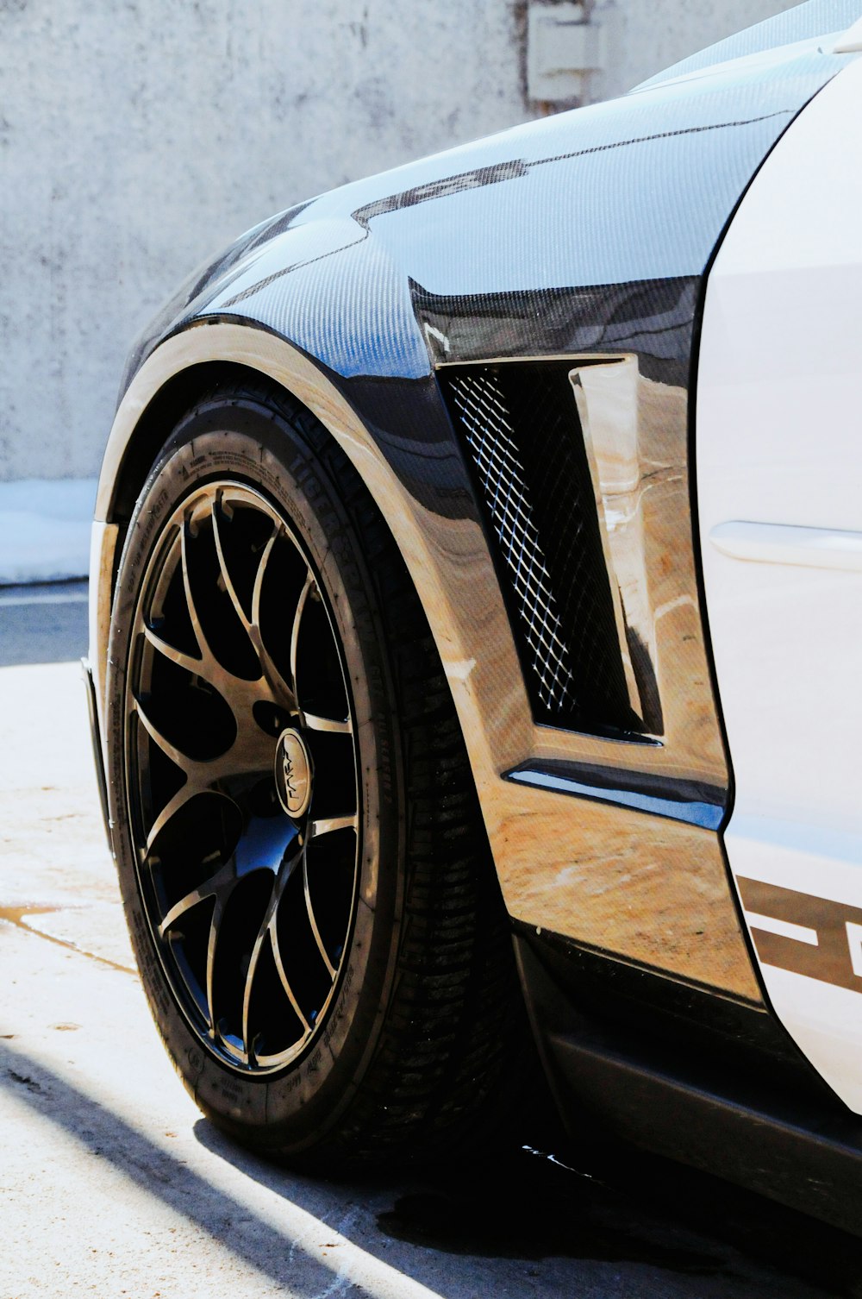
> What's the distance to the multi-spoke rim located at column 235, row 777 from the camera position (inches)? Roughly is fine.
86 in
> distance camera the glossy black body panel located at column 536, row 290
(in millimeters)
1762 mm
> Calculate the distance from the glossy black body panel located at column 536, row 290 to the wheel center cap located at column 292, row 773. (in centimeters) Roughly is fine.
54 cm
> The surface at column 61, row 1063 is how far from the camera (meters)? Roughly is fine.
2.36 m
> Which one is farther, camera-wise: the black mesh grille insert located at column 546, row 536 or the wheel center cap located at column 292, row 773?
the wheel center cap
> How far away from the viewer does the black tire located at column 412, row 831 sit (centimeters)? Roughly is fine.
189 cm
